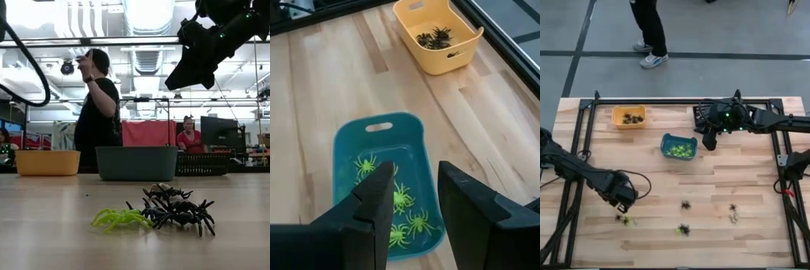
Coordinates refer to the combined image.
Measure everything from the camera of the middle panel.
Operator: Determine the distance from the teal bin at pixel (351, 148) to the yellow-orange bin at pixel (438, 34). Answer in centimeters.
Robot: around 27.6 cm
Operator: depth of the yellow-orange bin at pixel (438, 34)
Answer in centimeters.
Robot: around 44.5 cm
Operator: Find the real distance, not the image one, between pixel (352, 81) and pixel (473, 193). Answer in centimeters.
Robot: around 36.7 cm
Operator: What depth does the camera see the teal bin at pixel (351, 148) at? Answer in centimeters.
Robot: around 30.5 cm
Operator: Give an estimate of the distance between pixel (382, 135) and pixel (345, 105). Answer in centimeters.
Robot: around 10.6 cm
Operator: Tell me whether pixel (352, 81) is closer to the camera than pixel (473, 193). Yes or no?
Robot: no
